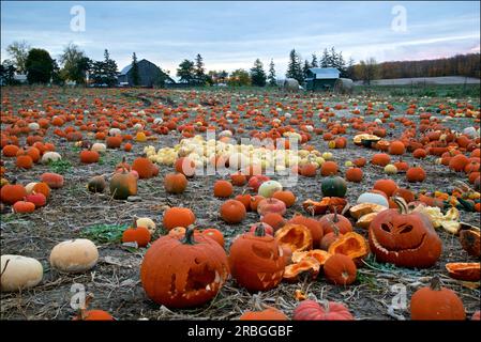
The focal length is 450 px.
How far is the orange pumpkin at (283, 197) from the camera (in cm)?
555.5
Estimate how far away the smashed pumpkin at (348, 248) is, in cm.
385.2
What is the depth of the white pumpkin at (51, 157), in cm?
792.2
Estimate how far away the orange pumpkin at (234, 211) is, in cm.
492.2
